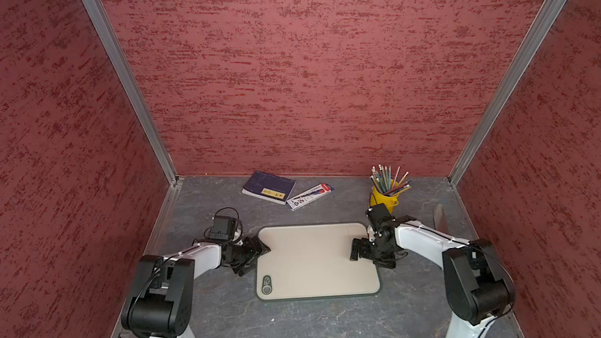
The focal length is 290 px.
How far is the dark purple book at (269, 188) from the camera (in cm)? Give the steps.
Endpoints: (247, 182), (291, 193)
Physical size ≈ 18.9 cm
Size in pixels = √((291 − 247)² + (193 − 182)²) = 45 px
Depth = focal length × physical size ÷ size in pixels = 290 × 18.9 ÷ 45 = 121.8 cm
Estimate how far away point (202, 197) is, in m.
1.168
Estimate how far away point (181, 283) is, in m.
0.494
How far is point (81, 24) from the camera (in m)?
0.757
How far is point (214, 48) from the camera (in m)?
0.862
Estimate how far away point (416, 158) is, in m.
1.196
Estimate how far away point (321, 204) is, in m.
1.152
